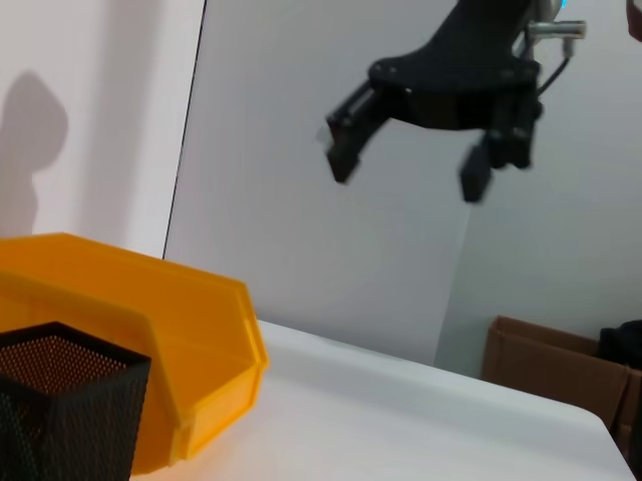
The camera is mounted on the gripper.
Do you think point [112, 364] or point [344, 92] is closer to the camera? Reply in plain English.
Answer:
Point [112, 364], it seems.
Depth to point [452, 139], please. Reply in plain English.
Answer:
It's about 30.8 inches away.
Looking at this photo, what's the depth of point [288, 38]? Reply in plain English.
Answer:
The depth is 31.0 inches.
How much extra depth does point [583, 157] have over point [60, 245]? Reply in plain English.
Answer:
It's 91.0 inches farther away.
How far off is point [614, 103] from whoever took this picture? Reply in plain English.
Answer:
Estimated at 109.5 inches.
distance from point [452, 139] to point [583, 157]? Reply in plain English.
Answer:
About 91.7 inches, straight-line.
